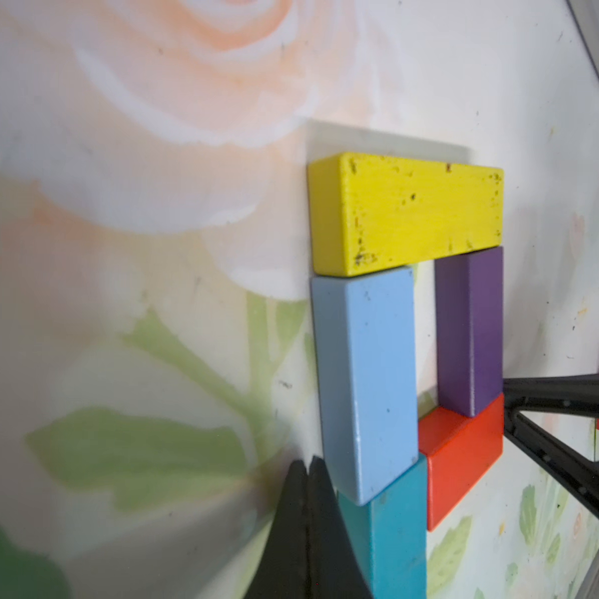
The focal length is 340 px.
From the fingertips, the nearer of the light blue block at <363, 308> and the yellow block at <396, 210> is the light blue block.
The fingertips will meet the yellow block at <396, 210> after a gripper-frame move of 24 millimeters right, 64 millimeters up and 32 millimeters forward.
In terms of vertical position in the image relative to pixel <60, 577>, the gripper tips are further up.
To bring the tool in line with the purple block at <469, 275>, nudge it right.
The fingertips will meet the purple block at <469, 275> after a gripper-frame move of 59 millimeters right, 36 millimeters up and 51 millimeters forward.
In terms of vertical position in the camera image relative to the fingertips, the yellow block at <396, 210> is further up.
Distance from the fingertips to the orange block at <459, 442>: 67 millimeters.
